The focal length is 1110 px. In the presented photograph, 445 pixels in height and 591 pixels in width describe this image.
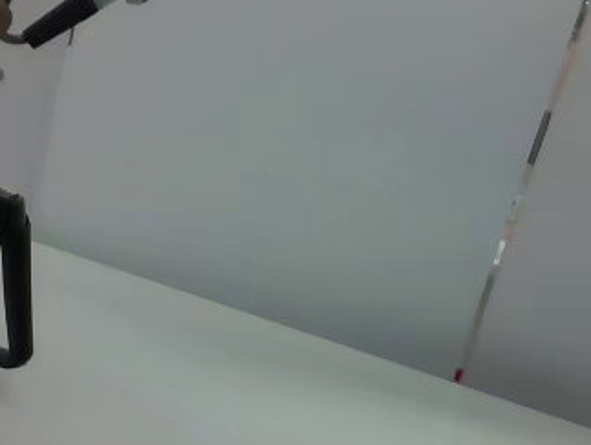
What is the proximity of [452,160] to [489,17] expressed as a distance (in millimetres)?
113

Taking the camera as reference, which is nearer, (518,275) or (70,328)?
(70,328)

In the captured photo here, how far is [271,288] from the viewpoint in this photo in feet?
3.123

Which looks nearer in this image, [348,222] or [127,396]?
[127,396]

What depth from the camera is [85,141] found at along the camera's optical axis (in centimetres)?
96.1

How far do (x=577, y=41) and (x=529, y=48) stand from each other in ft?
0.115

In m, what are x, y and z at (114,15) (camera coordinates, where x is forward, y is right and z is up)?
(0.943, -0.152, 0.173)

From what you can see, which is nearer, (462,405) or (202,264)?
(462,405)

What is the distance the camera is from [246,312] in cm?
95.9

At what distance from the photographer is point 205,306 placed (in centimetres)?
90.3

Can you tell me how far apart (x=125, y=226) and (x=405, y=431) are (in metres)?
0.349

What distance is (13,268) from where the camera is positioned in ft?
1.867

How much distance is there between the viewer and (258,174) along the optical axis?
941mm

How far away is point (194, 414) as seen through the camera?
64.8cm

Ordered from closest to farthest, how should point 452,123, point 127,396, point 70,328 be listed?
point 127,396, point 70,328, point 452,123

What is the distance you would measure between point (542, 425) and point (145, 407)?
0.333 meters

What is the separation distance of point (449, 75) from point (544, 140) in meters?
0.090

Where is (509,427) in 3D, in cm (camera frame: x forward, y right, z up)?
(80.6, 15.4, -14.8)

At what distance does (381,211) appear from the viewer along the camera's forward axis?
3.048ft

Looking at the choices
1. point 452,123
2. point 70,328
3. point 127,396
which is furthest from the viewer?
point 452,123

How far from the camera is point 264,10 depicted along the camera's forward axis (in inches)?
36.34

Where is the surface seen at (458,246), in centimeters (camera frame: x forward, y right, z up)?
(92.3, 13.3, -2.0)

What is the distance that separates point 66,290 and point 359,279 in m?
0.249
